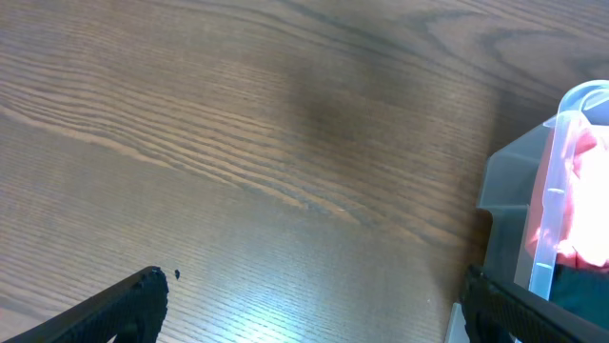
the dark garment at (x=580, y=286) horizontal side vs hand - right
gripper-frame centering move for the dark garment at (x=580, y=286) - 7 inches to the right, then 3 inches down
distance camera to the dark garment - 8 inches
